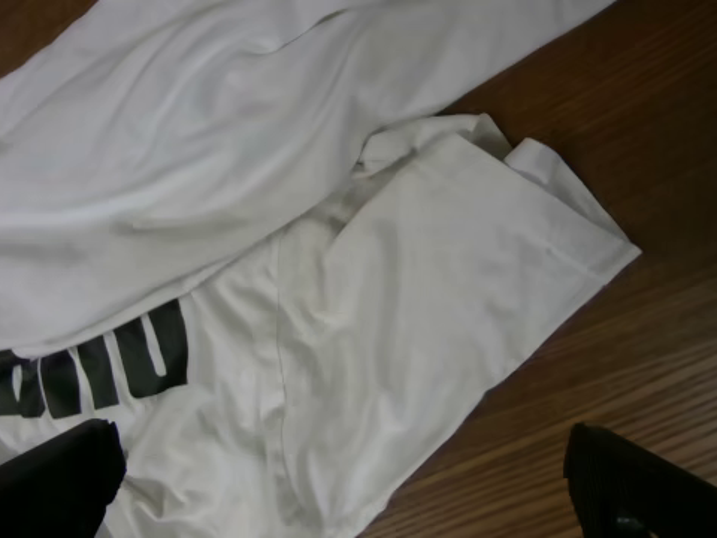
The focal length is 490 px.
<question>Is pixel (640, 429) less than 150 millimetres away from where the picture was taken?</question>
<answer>nope</answer>
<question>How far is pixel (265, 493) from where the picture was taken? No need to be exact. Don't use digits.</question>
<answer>two hundred seventy-four millimetres</answer>
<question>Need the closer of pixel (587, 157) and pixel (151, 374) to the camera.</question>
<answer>pixel (587, 157)</answer>
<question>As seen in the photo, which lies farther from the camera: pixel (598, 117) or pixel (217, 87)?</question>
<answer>pixel (217, 87)</answer>
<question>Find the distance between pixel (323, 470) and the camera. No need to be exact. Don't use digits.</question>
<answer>two hundred sixty-five millimetres</answer>
